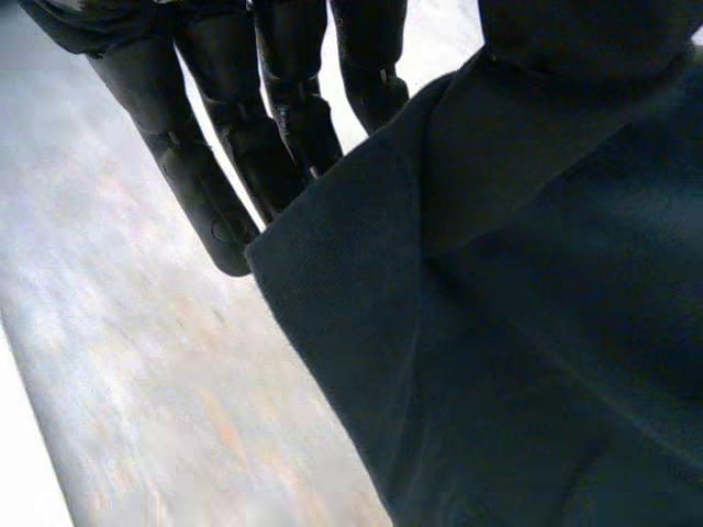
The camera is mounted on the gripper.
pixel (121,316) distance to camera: 26.9 inches
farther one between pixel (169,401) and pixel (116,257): pixel (116,257)
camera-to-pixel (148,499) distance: 22.3 inches
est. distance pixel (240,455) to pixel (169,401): 5.3 inches
